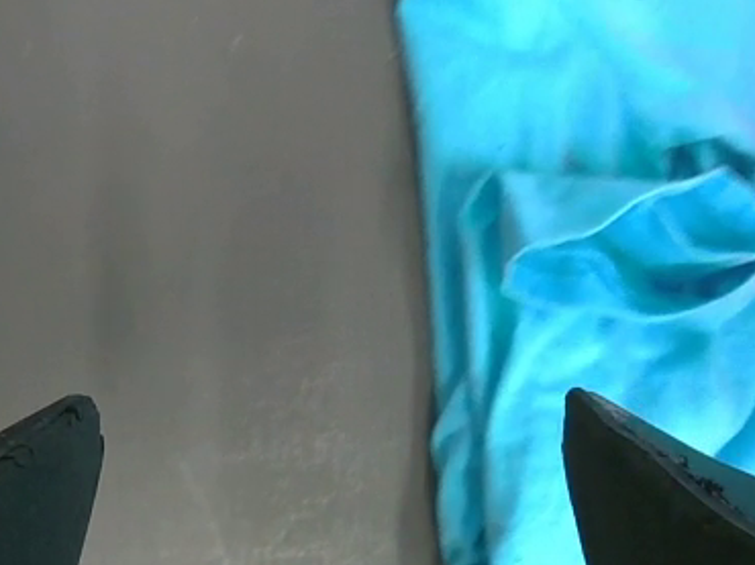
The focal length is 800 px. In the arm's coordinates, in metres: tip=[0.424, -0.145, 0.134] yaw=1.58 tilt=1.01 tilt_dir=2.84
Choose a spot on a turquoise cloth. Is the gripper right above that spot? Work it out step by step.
Turquoise cloth: at (641, 239)
Where the gripper would land: (177, 394)
Offset right in the picture ≈ 0.146 m
Offset up in the picture ≈ 0.052 m
Picture right, in the arm's axes = (cos(yaw), sin(yaw)) = (cos(1.58), sin(1.58)) = (-0.009, 1.000)
Picture up, in the arm's axes = (-sin(yaw), cos(yaw)) = (-1.000, -0.009)
Move = offset right · picture right + offset up · picture up = 0.146 · (-0.009, 1.000) + 0.052 · (-1.000, -0.009) = (-0.053, 0.146) m
New position = tip + move = (0.424, -0.145) + (-0.053, 0.146) = (0.371, 0.001) m
Length of the move = √((-0.053)² + 0.146²) = 0.155 m
Lined up (within 0.02 m)? 0.155 ≥ 0.02, so no
